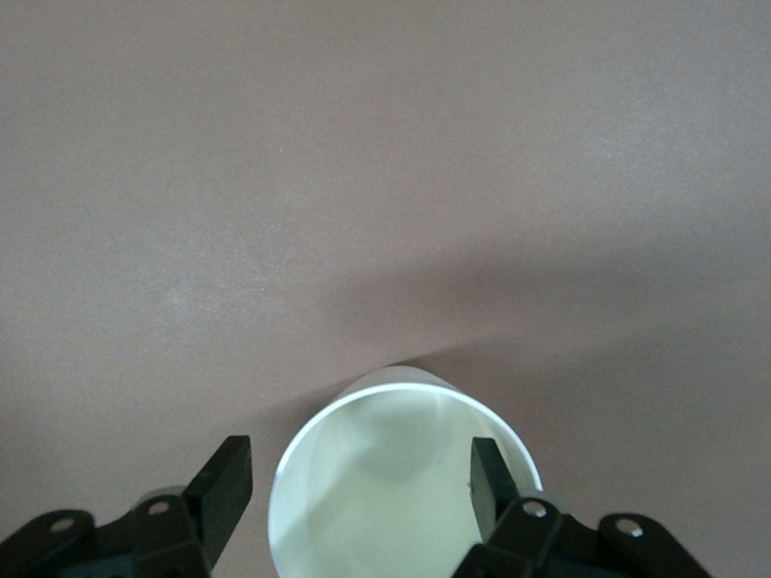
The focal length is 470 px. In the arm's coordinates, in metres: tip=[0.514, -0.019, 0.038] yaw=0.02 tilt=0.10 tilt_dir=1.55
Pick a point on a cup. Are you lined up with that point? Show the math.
Cup: at (398, 507)
Spot straight below the gripper: (365, 436)
Gap right in the picture ~ 0.014 m
Gap up in the picture ~ -0.026 m
Picture right, in the arm's axes = (cos(yaw), sin(yaw)) = (cos(0.02), sin(0.02)) = (1.000, 0.020)
Picture up, in the arm's axes = (-sin(yaw), cos(yaw)) = (-0.020, 1.000)
Move = gap right * picture right + gap up * picture up = 0.014 * (1.000, 0.020) + (-0.026) * (-0.020, 1.000) = (0.015, -0.026) m
New position = tip + move = (0.514, -0.019) + (0.015, -0.026) = (0.529, -0.045) m
Distance to move = sqrt(0.015**2 + (-0.026)**2) = 0.030 m
Lined up (within 0.02 m)? 0.030 >= 0.02, so no
